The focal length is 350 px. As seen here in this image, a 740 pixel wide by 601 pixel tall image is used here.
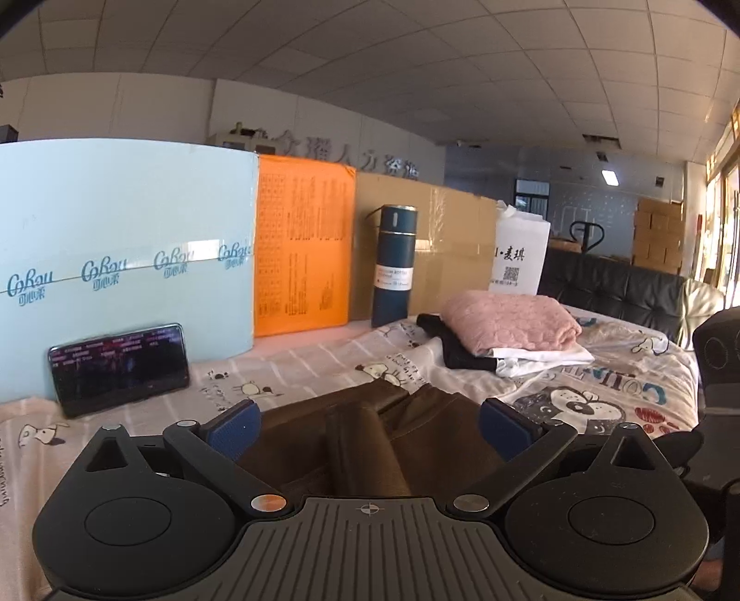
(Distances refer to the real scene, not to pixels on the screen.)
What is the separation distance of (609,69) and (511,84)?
1327 mm

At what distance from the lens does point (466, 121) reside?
15.109 feet

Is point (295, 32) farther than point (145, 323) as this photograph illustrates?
Yes

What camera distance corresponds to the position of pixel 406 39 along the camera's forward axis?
2.72 m

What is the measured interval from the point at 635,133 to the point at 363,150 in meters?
4.10

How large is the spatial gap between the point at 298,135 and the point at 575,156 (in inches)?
166.84

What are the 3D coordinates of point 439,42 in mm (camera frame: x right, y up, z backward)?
(707, 2898, -2717)

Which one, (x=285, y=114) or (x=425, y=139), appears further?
(x=425, y=139)

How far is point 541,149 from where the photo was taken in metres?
4.70

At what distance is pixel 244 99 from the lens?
325.0cm

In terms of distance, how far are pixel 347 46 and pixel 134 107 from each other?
2397mm

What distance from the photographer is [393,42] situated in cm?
279.4

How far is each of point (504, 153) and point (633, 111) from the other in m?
2.44

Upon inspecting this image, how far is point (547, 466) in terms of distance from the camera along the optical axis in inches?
2.83

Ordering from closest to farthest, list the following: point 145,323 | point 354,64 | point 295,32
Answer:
point 145,323 → point 295,32 → point 354,64

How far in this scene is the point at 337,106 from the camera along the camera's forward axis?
399.8 cm

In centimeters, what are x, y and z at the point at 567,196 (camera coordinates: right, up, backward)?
(296.5, 185.1, -441.2)

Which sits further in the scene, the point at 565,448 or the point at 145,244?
the point at 145,244

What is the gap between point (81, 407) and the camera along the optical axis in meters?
0.23

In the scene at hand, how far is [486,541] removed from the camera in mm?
49

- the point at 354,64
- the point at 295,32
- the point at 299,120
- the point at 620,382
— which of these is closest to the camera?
the point at 620,382

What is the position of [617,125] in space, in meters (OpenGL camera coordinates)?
(3.456, 2.733, -3.381)

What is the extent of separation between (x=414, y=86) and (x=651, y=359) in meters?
4.65
